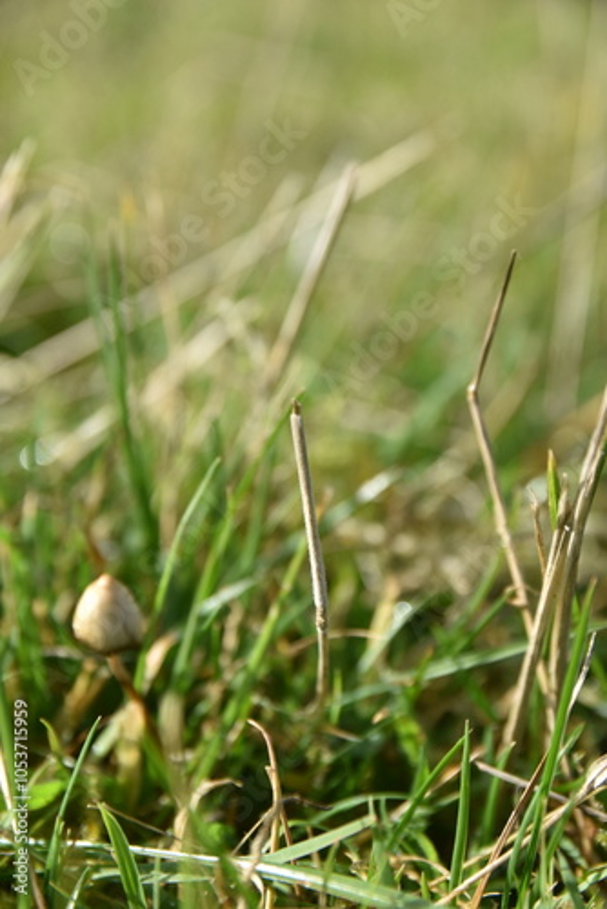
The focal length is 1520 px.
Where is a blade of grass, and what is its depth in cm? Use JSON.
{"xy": [122, 395], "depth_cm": 27.9}
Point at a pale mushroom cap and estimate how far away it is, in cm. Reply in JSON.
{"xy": [108, 617], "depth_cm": 23.6}
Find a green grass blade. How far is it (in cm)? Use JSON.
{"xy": [62, 811], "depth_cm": 21.7}
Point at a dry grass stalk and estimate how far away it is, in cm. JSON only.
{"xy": [493, 469], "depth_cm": 24.8}
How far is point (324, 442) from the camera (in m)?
0.347
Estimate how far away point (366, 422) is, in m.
0.363
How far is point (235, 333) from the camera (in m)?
0.331
